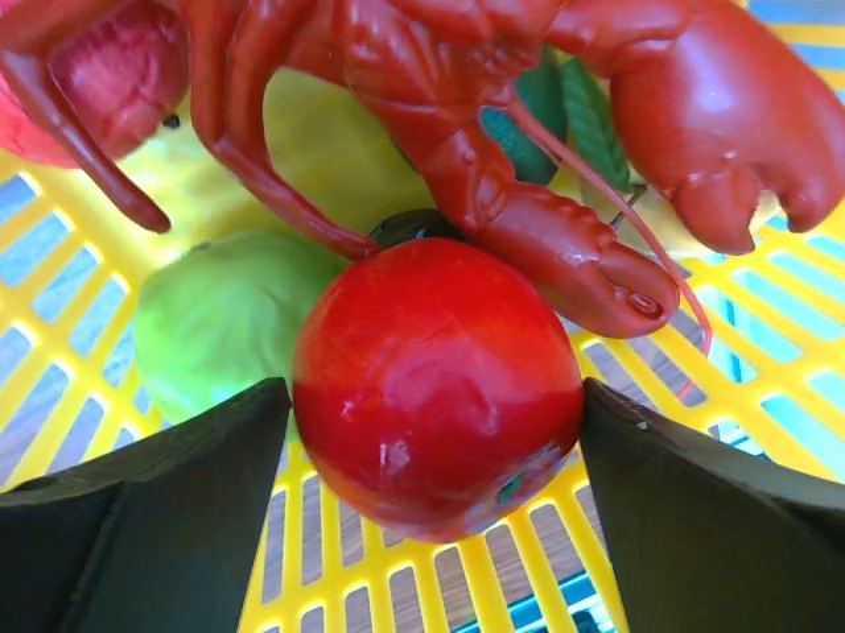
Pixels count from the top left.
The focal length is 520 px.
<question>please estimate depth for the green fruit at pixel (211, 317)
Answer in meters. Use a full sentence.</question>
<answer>The green fruit at pixel (211, 317) is at a depth of 0.154 m.</answer>
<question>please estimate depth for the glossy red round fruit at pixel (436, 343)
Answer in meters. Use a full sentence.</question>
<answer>The glossy red round fruit at pixel (436, 343) is at a depth of 0.112 m.</answer>
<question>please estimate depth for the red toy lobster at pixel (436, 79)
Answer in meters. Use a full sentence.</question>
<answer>The red toy lobster at pixel (436, 79) is at a depth of 0.112 m.</answer>
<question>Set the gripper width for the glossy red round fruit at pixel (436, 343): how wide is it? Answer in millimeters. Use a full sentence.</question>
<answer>Edge to edge, the glossy red round fruit at pixel (436, 343) spans 68 mm.</answer>
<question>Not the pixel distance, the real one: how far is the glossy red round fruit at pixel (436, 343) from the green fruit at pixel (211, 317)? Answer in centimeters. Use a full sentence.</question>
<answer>The actual distance between the glossy red round fruit at pixel (436, 343) and the green fruit at pixel (211, 317) is close to 7.9 cm.</answer>
